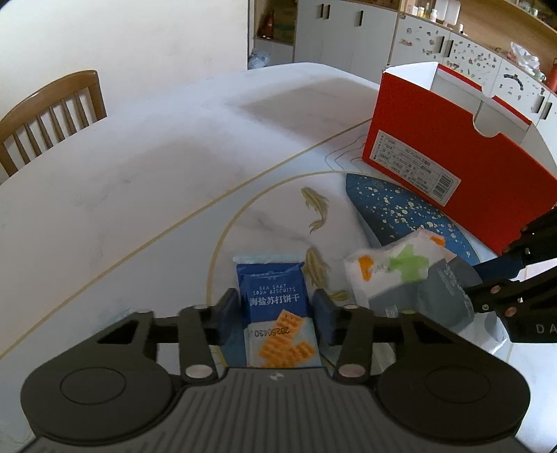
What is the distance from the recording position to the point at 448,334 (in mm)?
69

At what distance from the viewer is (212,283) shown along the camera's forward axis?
0.580 feet

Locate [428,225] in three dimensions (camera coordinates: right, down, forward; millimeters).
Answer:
(146, -8, 221)

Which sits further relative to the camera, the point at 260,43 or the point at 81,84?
the point at 260,43

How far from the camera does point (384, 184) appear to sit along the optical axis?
0.25 m

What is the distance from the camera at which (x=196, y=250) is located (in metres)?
0.19

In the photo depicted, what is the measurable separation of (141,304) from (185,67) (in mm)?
1085

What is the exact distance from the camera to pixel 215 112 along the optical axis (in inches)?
13.17

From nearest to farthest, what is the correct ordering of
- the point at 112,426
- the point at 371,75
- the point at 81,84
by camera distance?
the point at 112,426 < the point at 81,84 < the point at 371,75

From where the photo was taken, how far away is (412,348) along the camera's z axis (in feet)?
0.21

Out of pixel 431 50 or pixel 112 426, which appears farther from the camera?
pixel 431 50

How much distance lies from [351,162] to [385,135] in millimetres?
52

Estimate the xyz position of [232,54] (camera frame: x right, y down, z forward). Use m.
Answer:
(-0.205, -0.832, 0.996)

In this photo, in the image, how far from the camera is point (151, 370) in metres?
0.06

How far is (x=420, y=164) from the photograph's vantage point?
22.5 cm

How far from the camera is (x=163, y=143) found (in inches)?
11.10

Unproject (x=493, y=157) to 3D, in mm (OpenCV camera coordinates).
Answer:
(190, -67, 163)

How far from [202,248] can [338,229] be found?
0.11 meters

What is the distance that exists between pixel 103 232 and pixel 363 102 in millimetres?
427

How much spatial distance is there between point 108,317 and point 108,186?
0.15 metres

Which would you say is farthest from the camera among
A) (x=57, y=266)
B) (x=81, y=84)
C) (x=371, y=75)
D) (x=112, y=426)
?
(x=371, y=75)

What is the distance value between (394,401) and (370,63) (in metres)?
2.23

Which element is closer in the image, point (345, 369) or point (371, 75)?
point (345, 369)
